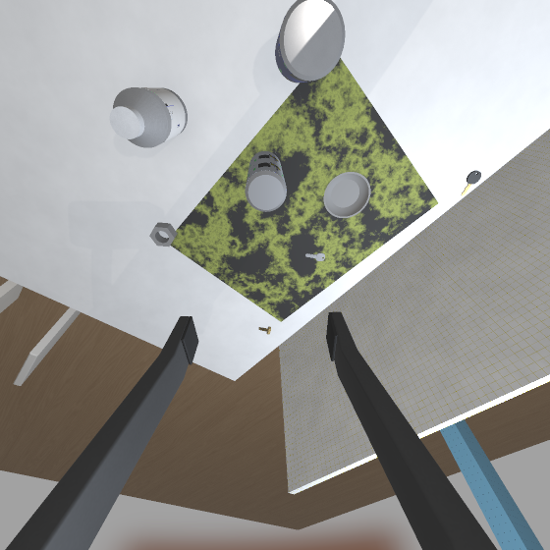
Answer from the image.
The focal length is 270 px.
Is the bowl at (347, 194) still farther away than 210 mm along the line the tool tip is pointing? yes
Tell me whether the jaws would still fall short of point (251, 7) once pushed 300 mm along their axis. yes
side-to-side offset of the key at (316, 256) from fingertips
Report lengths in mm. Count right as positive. 94
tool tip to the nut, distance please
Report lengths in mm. 433
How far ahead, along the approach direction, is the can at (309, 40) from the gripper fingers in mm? 250
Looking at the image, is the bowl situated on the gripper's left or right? right
